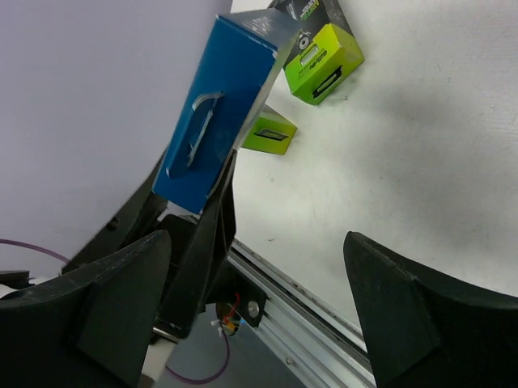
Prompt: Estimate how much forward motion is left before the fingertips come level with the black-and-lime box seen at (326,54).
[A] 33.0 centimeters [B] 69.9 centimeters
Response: A

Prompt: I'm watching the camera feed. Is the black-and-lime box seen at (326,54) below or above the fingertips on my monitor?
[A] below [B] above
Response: B

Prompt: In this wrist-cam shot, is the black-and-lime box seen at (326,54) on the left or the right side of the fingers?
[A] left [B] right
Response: B

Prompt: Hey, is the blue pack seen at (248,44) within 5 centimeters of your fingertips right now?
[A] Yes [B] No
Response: B

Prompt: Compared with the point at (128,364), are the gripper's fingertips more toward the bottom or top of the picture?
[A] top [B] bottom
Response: A

